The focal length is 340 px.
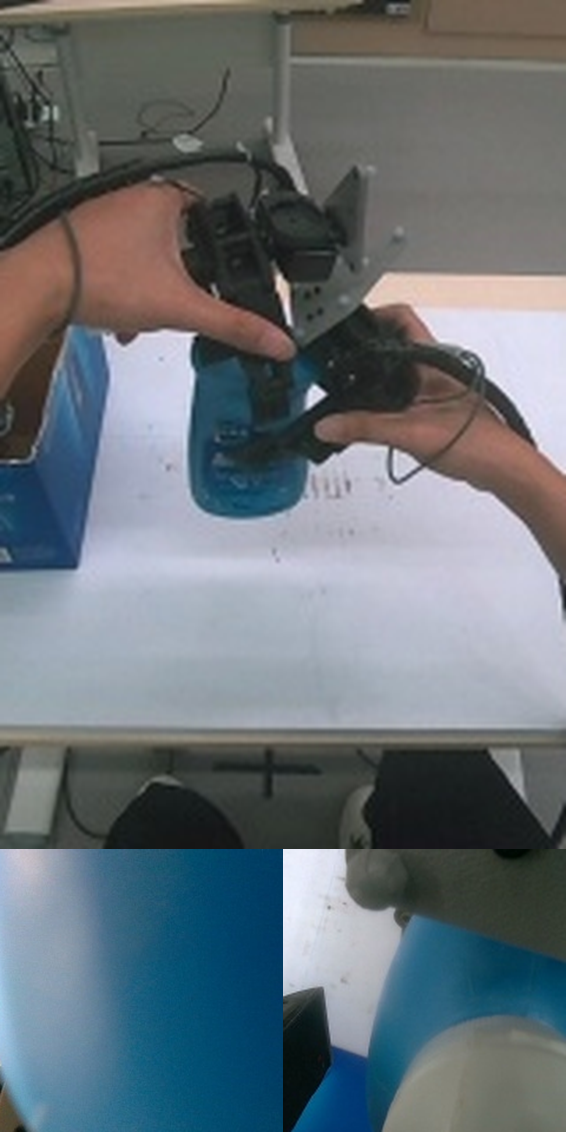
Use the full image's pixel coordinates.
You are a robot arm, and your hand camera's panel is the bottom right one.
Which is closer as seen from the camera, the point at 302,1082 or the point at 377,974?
the point at 302,1082

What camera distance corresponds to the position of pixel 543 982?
0.07m

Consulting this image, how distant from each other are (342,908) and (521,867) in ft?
1.08

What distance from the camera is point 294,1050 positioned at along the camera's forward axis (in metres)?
0.09

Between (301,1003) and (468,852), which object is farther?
(301,1003)

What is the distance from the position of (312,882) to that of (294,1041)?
30.2cm

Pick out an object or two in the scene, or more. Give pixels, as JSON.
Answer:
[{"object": "white cap", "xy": [503, 1104]}]

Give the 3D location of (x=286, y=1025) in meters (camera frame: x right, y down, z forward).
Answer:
(-0.032, 0.008, 0.082)

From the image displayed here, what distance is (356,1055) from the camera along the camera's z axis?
0.39 m

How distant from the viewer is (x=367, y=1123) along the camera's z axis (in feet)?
0.95

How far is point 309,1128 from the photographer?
0.27 meters

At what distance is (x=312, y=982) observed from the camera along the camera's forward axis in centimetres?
37.7

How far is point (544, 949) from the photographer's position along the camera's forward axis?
0.167ft

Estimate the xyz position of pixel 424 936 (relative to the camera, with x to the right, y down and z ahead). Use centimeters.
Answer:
(0.0, -1.2, 7.7)

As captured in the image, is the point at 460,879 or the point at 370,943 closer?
the point at 460,879

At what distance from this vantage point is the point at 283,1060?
81 millimetres

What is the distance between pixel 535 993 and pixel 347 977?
32.2cm
